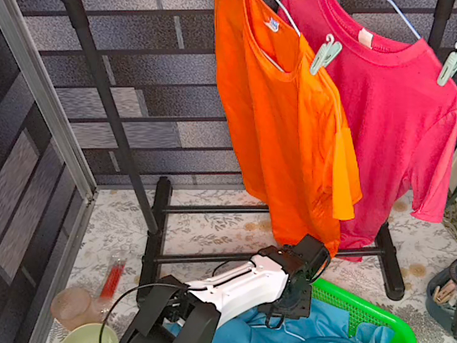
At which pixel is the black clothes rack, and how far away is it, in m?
(386, 233), 1.113 m
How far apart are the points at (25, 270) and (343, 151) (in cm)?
74.7
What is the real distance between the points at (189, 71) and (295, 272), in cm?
56.8
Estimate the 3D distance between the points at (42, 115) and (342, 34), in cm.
72.9
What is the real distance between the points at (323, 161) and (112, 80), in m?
0.587
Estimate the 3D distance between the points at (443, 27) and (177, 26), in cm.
52.7
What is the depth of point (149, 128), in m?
1.131
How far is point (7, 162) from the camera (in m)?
0.916
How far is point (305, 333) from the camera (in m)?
0.939
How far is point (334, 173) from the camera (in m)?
0.677
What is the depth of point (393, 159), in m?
0.836
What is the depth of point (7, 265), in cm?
91.1
